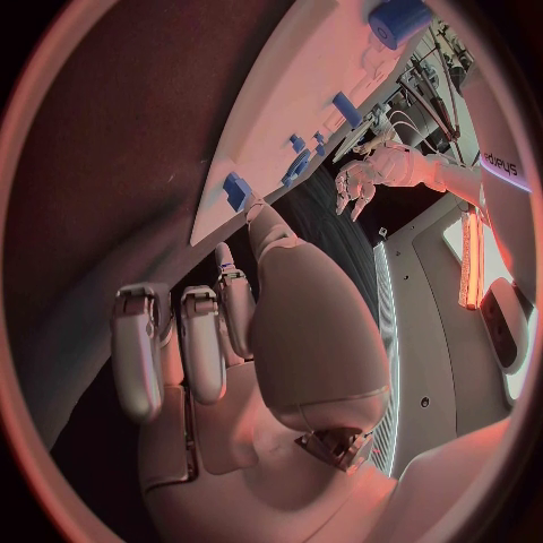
What distance separates the point at x=388, y=148 from the camera? (Unit: cm) Digits only.
Answer: 27.8
Range to the point at x=218, y=236? (Unit: cm) Digits only.
Answer: 28.1
I need to know which of the point at x=395, y=269 and the point at x=174, y=224 is farther from the camera.
Answer: point at x=395, y=269
how far away is the point at x=391, y=226 from the camera in this shot
(Unit: cm) Digits only.
Answer: 234.8
